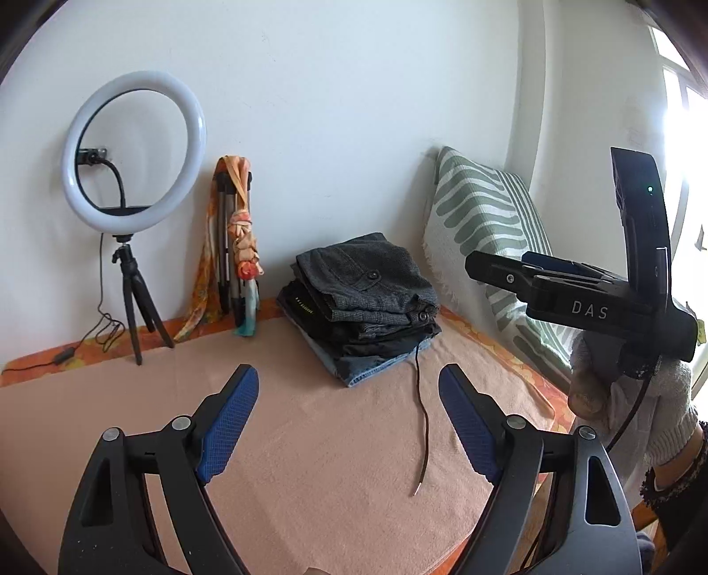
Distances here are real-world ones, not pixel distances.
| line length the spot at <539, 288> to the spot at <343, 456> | 316mm |
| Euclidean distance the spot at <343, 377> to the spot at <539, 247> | 889mm |
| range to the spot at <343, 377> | 403mm |
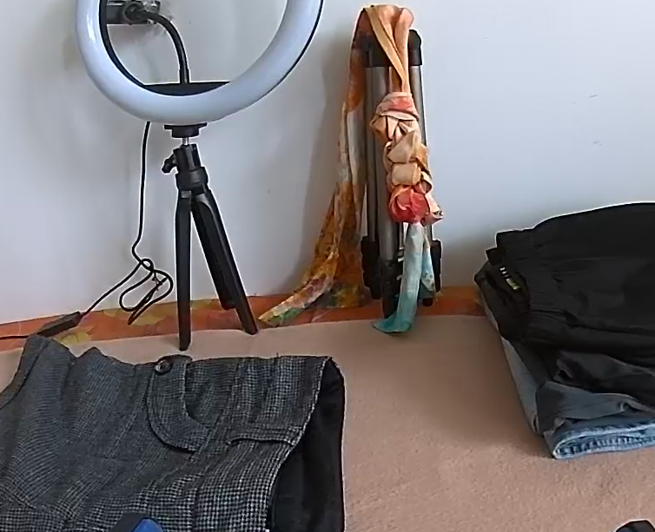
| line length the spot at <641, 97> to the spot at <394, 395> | 442mm |
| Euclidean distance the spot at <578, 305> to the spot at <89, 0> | 526mm |
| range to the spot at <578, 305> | 363mm |
